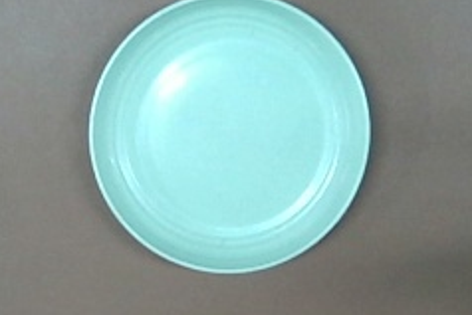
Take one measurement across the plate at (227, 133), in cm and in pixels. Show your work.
True span ~ 20.0 cm
Opposite edges: (88, 132), (369, 132)
Span in the image = 369 - 88 = 281 px
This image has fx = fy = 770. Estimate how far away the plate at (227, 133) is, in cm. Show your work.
Depth = focal length * true span / span in the image = 770 * 20.0 / 281 = 54.8 cm
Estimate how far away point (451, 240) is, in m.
0.576
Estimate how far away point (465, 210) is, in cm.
57.0
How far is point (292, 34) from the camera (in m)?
0.539
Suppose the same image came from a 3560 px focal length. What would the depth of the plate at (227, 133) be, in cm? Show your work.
Depth = focal length * true span / span in the image = 3560 * 20.0 / 281 = 253.4 cm
